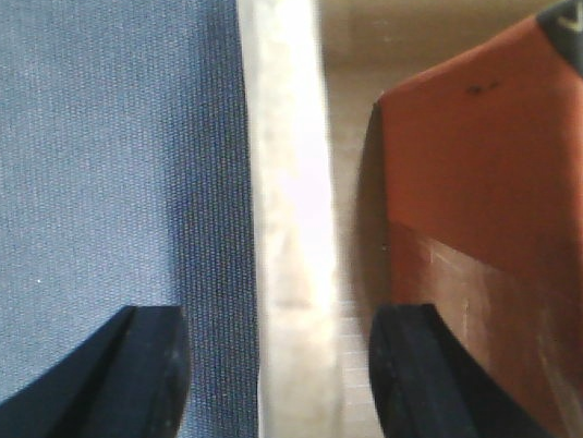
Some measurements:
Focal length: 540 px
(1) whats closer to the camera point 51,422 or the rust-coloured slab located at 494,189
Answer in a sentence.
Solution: Of point 51,422 and the rust-coloured slab located at 494,189, the shallower in depth is point 51,422.
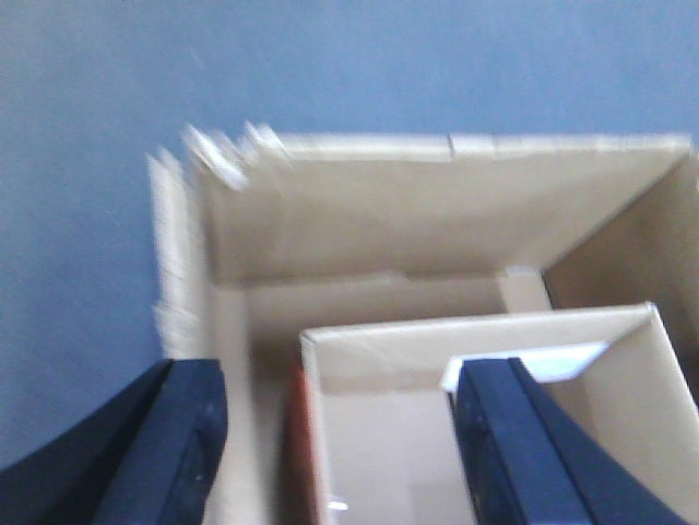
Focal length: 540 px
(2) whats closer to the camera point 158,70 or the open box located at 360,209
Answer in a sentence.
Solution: Of point 158,70 and the open box located at 360,209, the shallower in depth is the open box located at 360,209.
